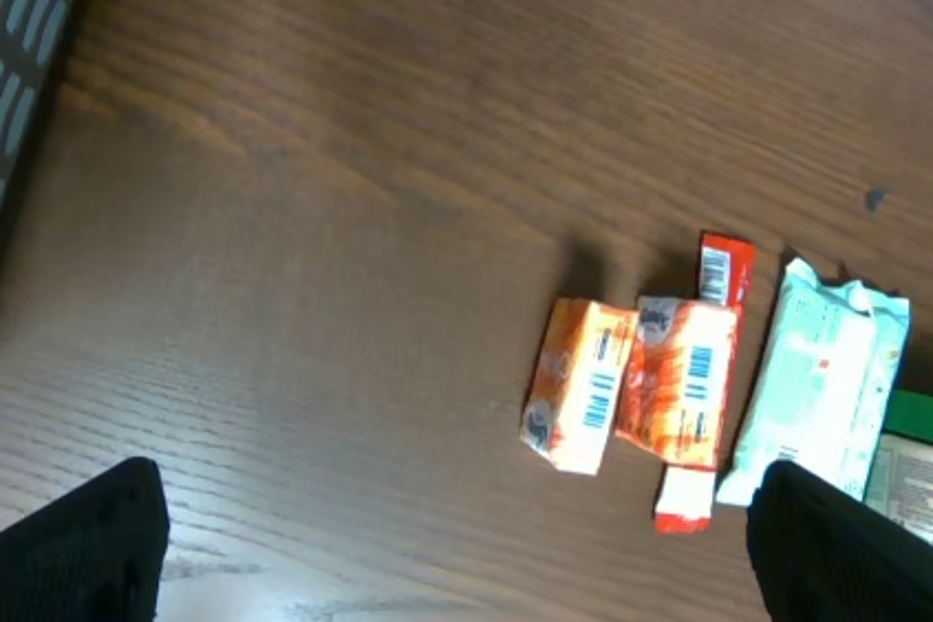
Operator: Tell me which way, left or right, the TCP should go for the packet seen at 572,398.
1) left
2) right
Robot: 2
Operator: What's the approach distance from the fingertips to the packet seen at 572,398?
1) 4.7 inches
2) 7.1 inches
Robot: 2
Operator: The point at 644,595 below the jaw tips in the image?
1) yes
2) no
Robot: 1
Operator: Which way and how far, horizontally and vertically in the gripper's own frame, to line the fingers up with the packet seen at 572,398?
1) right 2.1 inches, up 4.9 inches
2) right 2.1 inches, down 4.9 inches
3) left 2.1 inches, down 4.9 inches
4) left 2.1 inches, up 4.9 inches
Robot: 2
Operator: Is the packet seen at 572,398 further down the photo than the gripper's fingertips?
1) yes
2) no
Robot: 2
